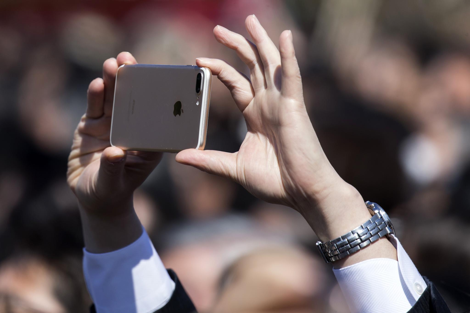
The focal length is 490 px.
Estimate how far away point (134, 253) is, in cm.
52.1
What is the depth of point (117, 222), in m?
0.515
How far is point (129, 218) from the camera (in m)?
0.525
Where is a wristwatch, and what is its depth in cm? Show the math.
Position in the image: (358, 235)
Edge pixels: (323, 257), (388, 217)
Span in pixels = sqrt((388 - 323)**2 + (257 - 217)**2) = 76 px
True span ~ 6.1 cm
Distance = focal length * true span / span in pixels = 490 * 6.1 / 76 = 39.3 cm
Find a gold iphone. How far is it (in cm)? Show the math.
Position in the image: (160, 107)
Edge pixels: (111, 120), (210, 94)
Span in pixels = sqrt((210 - 111)**2 + (120 - 94)**2) = 102 px
True span ~ 9.8 cm
Distance = focal length * true span / span in pixels = 490 * 9.8 / 102 = 47.1 cm
